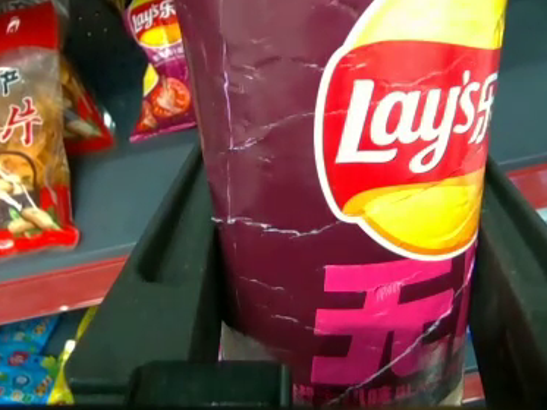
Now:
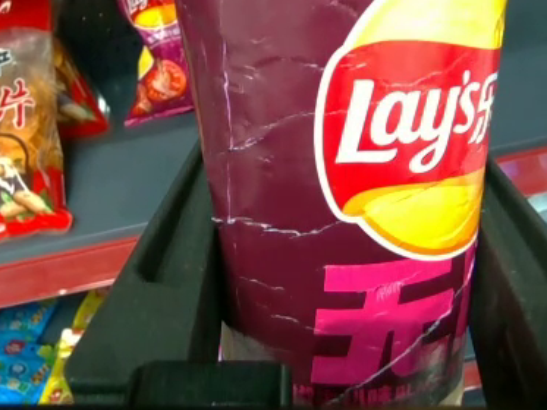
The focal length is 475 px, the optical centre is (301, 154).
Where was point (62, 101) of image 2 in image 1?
[68, 118]
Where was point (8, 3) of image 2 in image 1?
[16, 22]
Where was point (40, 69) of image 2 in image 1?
[47, 87]
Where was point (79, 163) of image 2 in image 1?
[86, 179]
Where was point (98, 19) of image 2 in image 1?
[103, 35]
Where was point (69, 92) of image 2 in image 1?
[75, 109]
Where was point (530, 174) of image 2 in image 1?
[531, 190]
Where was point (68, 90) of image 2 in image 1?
[74, 106]
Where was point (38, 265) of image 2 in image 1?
[46, 281]
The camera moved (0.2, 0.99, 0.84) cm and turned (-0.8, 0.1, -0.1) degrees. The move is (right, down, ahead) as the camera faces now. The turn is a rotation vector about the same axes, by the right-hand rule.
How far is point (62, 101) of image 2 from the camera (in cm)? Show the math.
In image 1: (68, 118)
Lens distortion: small
Corrected for the turn = (68, 118) rotated by (0.8, -0.1, 0.1) degrees = (67, 111)
Disparity in y = 111 - 101 = 10 px
Pixels from centre = 111 - 154 = -43 px
Depth = (focal length * move down - pixels from centre * move ahead) / disparity = (475 * 0.99 - (-43) * 0.84) / 10 = (470.25 - (-36.12)) / 10 = 506.37 / 10 = 50.6 cm
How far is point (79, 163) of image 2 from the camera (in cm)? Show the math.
In image 1: (86, 179)
Lens distortion: small
Corrected for the turn = (86, 179) rotated by (0.8, -0.1, 0.1) degrees = (85, 172)
Disparity in y = 172 - 163 = 9 px, too small to triangulate
Depth ~ 49.3 cm
